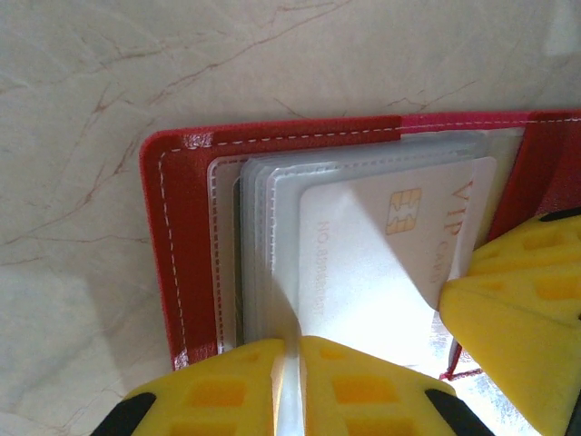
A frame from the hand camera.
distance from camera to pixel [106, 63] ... 6.4 centimetres.
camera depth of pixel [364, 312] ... 9.4 centimetres.
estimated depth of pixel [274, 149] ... 7.7 centimetres.
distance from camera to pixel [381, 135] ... 8.5 centimetres.
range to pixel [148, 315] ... 8.8 centimetres.
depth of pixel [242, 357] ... 7.7 centimetres.
